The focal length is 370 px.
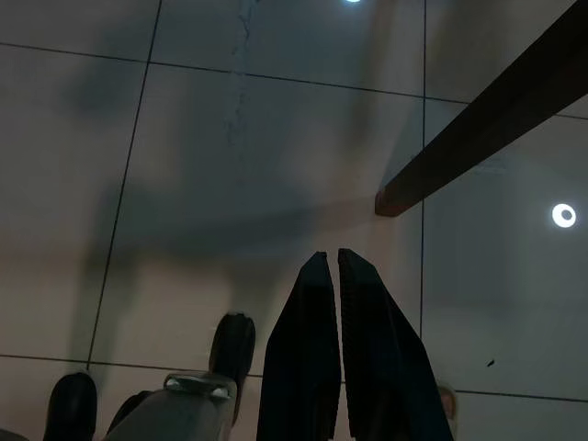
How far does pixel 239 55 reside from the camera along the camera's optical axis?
0.750m

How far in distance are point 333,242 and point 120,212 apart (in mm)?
384

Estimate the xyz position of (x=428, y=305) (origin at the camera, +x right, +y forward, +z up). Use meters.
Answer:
(0.243, 0.673, -0.162)

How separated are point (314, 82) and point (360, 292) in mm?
731

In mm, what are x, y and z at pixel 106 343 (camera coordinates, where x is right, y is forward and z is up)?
(-311, 612, -210)

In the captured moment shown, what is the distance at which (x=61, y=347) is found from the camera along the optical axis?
0.604 meters

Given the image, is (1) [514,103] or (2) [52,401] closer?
(1) [514,103]

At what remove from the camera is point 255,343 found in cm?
64.4

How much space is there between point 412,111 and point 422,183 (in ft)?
1.011

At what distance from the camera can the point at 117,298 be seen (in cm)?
62.8

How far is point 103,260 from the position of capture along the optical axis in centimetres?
63.8

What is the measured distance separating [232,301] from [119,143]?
36.0cm

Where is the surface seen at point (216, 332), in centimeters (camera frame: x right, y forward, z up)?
(-13.0, 62.2, -19.4)

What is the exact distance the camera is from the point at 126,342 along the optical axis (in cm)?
61.5

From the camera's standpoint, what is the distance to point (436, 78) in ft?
2.585

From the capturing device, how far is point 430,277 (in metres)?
0.683

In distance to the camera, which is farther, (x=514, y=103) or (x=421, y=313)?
(x=421, y=313)

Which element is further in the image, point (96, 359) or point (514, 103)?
point (96, 359)

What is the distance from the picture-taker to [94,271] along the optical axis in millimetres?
632

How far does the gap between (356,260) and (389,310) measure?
0.064 feet

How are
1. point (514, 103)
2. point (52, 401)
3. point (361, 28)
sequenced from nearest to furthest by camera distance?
point (514, 103) < point (52, 401) < point (361, 28)

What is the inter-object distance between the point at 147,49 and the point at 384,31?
1.640ft

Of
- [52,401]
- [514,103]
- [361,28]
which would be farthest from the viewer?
[361,28]
